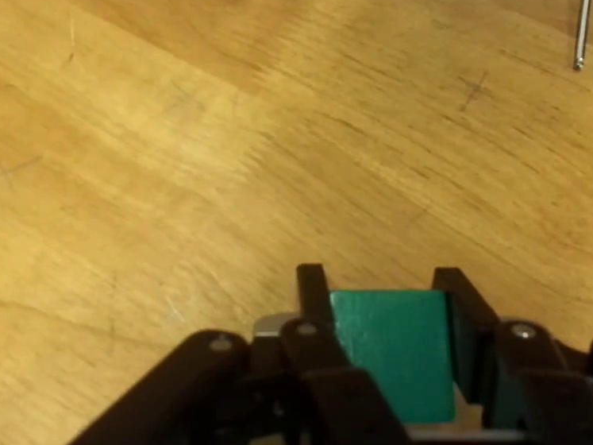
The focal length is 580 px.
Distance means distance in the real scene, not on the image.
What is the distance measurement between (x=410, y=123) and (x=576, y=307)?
3.10 inches

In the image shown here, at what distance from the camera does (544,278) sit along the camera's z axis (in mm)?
185

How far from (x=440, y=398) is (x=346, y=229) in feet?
0.208

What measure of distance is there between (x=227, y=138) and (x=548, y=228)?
0.109m

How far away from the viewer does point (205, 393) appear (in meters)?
0.103

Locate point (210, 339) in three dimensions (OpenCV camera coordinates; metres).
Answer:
(-0.018, 0.024, 0.119)

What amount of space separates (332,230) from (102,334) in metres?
0.078

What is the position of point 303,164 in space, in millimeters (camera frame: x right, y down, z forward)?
(2, -19, 195)

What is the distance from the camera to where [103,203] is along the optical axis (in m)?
0.188

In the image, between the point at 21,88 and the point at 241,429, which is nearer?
the point at 241,429

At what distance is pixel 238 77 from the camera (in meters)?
0.204

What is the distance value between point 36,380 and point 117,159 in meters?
0.074

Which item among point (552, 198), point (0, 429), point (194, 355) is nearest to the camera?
point (194, 355)

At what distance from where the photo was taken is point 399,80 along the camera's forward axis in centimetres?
20.5

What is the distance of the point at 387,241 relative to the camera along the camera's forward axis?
187 mm

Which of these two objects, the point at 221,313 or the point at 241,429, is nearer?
the point at 241,429

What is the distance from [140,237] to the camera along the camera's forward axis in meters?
0.185

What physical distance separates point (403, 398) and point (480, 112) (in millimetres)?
107

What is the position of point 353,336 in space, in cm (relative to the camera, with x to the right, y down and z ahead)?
(1.5, 2.9, 14.9)

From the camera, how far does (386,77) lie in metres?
0.206

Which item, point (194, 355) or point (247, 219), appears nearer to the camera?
point (194, 355)

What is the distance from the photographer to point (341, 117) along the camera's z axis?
200 millimetres

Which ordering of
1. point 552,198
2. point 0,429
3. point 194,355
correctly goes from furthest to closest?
point 552,198 > point 0,429 > point 194,355
